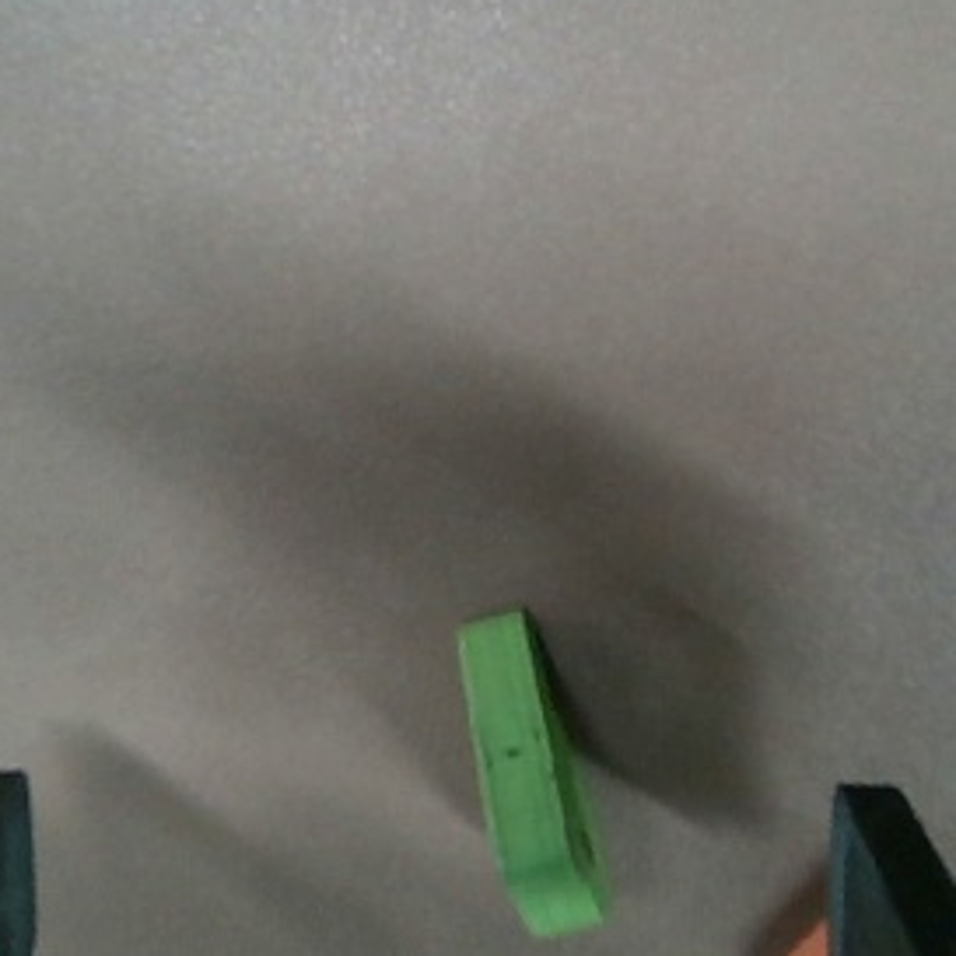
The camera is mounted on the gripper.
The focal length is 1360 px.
(1) Give the true size of the green letter along its longest axis. Answer in centimeters. Answer in JSON.
Solution: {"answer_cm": 3.6}
(2) How wide is the green letter, so I know how far to open the claw? Answer in centimeters. Answer in JSON.
Solution: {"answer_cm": 1.2}
(3) what is distance of the green letter to the camera
Answer in centimeters. Answer in JSON.
Solution: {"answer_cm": 15.1}
